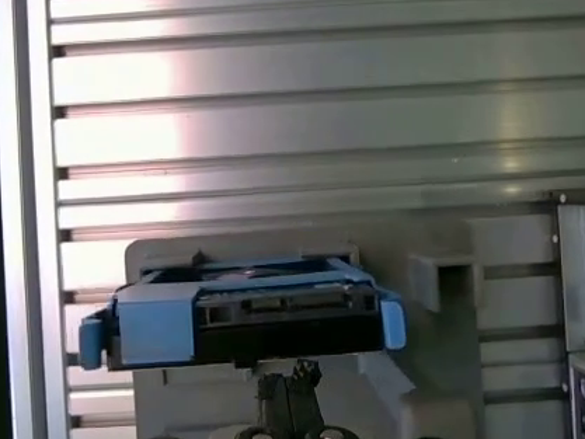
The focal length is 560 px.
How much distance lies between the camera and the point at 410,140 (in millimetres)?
357

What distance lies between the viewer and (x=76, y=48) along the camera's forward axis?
34.3cm

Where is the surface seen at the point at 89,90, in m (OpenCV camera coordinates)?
(-0.131, -0.083, 0.344)

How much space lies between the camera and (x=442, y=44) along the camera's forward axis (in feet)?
1.17

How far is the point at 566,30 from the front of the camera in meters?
0.36

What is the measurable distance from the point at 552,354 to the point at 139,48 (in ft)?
1.08

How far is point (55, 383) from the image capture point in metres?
0.35

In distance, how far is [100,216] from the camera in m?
0.35

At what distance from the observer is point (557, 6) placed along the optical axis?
1.179ft

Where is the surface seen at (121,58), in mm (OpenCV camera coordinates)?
(-110, -104, 344)

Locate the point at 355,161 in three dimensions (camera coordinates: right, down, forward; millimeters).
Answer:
(40, -37, 356)

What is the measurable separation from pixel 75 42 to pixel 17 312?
0.18 m

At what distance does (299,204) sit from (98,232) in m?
0.13

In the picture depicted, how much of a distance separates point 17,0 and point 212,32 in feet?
0.43

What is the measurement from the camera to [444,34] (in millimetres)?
355

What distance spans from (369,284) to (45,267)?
8.84 inches

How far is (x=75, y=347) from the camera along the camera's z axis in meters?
0.35

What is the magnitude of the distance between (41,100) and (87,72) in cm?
3.5
